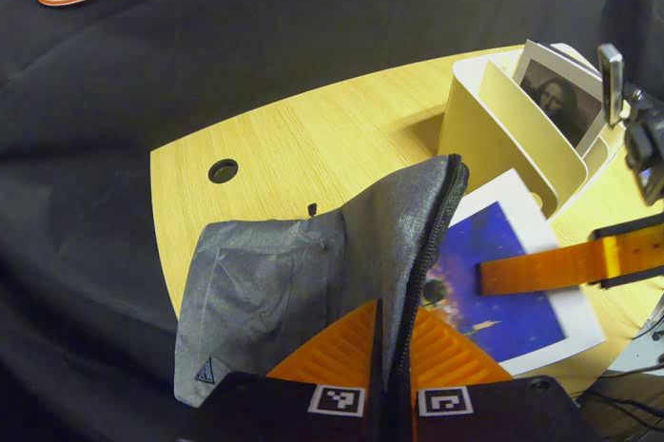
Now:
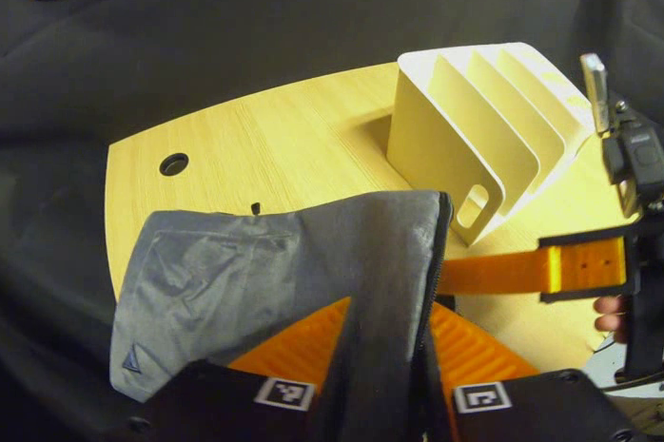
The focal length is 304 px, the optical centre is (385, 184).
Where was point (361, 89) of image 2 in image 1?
[406, 90]
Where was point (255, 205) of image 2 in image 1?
[311, 207]
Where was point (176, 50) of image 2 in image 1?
[216, 55]
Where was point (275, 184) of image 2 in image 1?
[329, 189]
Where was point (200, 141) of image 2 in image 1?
[247, 145]
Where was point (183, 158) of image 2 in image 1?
[231, 164]
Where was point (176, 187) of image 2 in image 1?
[228, 194]
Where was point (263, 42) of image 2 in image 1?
[305, 44]
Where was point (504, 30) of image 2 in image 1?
[537, 27]
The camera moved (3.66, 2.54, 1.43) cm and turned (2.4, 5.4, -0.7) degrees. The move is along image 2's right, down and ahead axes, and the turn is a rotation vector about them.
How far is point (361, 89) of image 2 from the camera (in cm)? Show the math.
Same point in image 1: (406, 90)
Lens distortion: too large to triangulate
Estimated depth ≈ 63.4 cm
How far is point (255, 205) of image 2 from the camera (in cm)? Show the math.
Same point in image 1: (311, 207)
Lens distortion: too large to triangulate
Estimated depth ≈ 39.5 cm
